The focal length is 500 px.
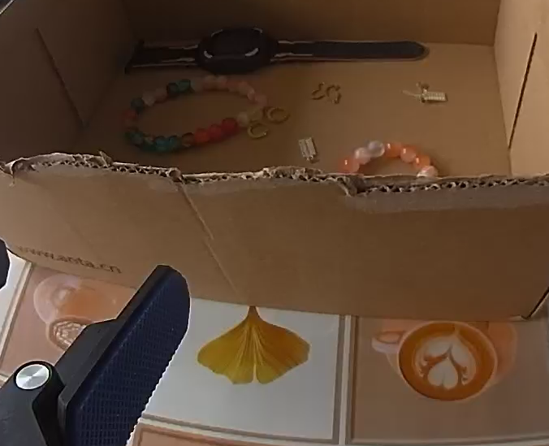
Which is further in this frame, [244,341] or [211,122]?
[211,122]

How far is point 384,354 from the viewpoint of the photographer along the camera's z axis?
22.3 cm

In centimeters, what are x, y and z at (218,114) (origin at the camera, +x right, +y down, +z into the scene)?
(-3.8, -7.0, 32.6)

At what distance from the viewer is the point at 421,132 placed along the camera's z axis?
0.29 meters

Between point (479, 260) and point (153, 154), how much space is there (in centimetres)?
21.7

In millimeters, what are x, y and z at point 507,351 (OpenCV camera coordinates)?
(104, 63, 210)

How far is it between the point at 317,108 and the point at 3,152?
20.1 centimetres

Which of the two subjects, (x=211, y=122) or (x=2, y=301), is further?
(x=211, y=122)

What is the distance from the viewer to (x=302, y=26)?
0.35 meters

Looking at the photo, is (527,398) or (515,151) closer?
(527,398)

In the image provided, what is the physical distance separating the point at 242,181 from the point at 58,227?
11.6 cm

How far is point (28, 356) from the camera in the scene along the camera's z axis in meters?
0.25

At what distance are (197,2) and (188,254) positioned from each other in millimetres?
226

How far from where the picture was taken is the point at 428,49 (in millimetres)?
329

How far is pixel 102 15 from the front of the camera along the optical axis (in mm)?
341

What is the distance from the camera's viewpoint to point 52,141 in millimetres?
312

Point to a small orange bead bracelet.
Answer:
(390,158)

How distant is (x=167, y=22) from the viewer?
36.9 centimetres
